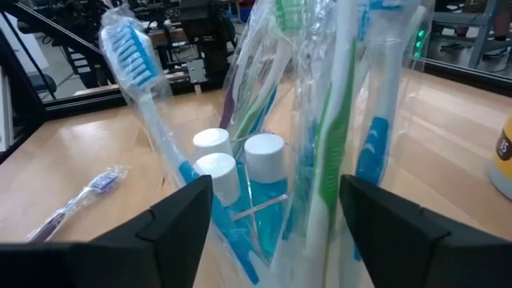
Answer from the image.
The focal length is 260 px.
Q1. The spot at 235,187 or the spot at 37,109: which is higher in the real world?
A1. spot at 235,187

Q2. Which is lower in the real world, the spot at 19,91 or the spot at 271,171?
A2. spot at 19,91

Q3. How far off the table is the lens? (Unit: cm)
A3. 17.2

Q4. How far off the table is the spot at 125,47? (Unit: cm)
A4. 15.7

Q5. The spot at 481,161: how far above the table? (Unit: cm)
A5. 0.0

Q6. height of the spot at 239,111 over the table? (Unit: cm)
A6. 9.8

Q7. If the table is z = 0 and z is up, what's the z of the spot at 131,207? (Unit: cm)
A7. 0.0

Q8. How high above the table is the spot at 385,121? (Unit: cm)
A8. 12.5

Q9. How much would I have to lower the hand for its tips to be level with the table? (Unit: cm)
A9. 9.9

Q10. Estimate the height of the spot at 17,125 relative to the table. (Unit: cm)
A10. 1.8

